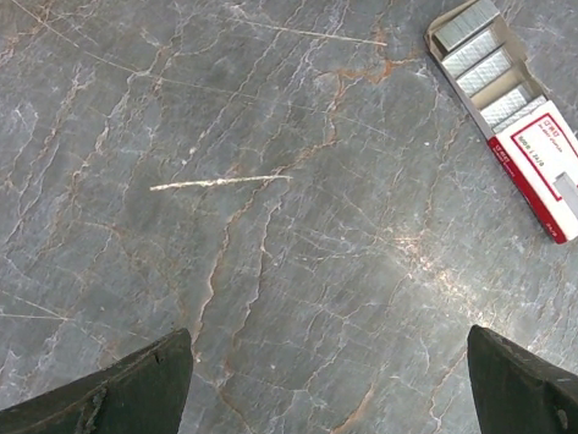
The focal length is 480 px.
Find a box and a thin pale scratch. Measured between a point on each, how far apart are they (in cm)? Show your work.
Box: at (480, 58), depth ~ 26.1 cm
Thin pale scratch: at (263, 177), depth ~ 24.5 cm
Difference in the image plane ~ 13.6 cm
Depth difference = 26.1 - 24.5 = 1.6 cm
Total distance = sqrt(difference in the image plane**2 + depth difference**2) = sqrt(13.6**2 + 1.6**2) = 13.7 cm
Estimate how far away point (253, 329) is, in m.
0.24
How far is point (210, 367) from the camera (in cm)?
23.8
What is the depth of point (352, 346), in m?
0.25
